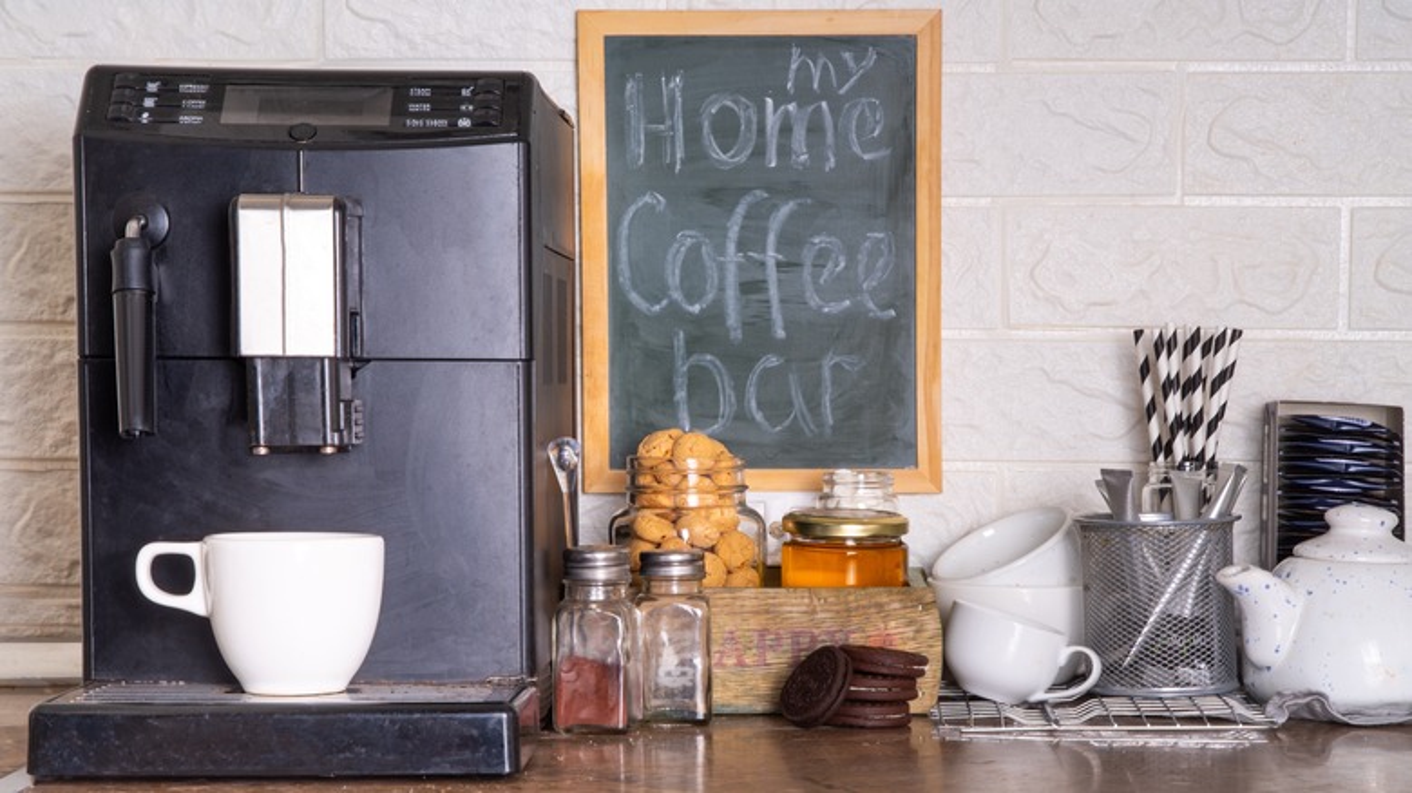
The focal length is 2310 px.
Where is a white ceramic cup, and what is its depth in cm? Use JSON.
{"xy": [281, 603], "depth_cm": 101.5}
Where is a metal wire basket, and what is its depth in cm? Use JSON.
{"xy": [1159, 605], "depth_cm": 115.7}
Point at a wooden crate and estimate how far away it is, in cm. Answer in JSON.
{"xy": [810, 625], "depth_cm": 113.9}
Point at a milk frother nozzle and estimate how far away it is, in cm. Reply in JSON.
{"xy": [136, 317], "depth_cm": 104.4}
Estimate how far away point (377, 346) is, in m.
1.070
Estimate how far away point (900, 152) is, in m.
1.279
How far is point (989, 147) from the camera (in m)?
1.285
